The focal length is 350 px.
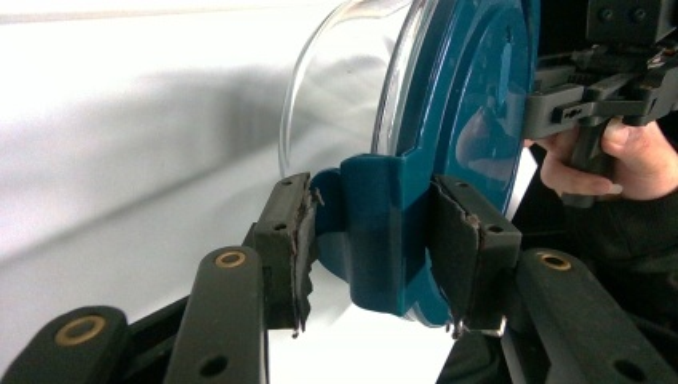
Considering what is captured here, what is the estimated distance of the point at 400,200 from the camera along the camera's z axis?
0.304ft

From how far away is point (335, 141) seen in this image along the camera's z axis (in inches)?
9.71

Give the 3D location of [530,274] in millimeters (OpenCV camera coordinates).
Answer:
(35, 15, 64)

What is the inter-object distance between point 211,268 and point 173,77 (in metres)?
0.153

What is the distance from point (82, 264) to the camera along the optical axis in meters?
0.131

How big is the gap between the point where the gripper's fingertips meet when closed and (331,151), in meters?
0.133

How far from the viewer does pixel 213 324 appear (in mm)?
54

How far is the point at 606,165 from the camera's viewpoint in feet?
0.799

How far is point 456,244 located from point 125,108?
0.160 meters

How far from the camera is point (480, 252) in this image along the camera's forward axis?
0.072 metres

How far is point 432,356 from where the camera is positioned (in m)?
0.230

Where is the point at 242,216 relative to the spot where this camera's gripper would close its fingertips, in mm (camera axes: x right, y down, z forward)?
(-60, 5, 66)

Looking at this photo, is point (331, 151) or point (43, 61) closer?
point (43, 61)

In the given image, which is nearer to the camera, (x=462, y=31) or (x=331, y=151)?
(x=462, y=31)

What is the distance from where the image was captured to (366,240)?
0.327 feet

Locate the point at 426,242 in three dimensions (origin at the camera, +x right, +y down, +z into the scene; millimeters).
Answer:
(27, 15, 106)

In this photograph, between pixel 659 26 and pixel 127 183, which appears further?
pixel 659 26

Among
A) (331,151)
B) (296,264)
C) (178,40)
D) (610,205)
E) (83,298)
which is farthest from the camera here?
(610,205)

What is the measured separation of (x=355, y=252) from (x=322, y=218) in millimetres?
15

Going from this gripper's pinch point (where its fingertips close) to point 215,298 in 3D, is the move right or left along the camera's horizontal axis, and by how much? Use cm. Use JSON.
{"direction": "left", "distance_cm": 3.1}

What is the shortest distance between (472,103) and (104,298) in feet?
0.520

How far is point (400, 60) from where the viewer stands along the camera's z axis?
9.8 cm

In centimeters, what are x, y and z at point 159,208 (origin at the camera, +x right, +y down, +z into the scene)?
(-8.1, 0.7, 15.6)

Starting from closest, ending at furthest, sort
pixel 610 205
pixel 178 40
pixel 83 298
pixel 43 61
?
pixel 83 298, pixel 43 61, pixel 178 40, pixel 610 205

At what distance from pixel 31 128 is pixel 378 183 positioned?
0.141 metres

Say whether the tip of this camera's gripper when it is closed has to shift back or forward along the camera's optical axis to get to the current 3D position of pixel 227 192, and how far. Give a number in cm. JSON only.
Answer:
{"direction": "forward", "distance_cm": 6.6}

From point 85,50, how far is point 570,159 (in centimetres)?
30.9
